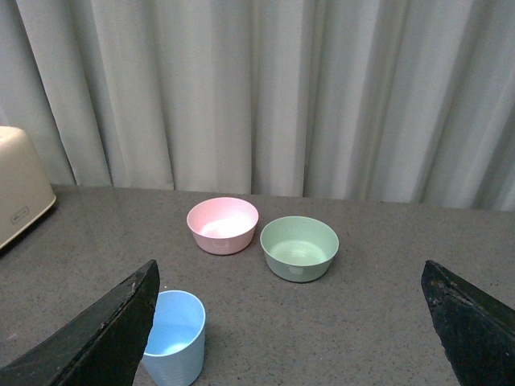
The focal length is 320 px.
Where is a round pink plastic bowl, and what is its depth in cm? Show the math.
Location: (222, 223)
Endpoints: (188, 225), (255, 225)
Size in the image = 255 - 188 = 67 px
Actual size ~ 11.2 cm
Depth = focal length * actual size / size in the image = 320 * 11.2 / 67 = 53.5 cm
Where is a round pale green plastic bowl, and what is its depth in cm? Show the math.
Location: (299, 244)
Endpoints: (263, 249), (337, 249)
Size in the image = 337 - 263 = 74 px
Actual size ~ 11.3 cm
Depth = focal length * actual size / size in the image = 320 * 11.3 / 74 = 48.9 cm
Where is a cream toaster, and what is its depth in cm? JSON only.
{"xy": [27, 196], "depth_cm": 56.2}
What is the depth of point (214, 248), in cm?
50.9
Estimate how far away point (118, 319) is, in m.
0.075
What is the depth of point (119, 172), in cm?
70.7
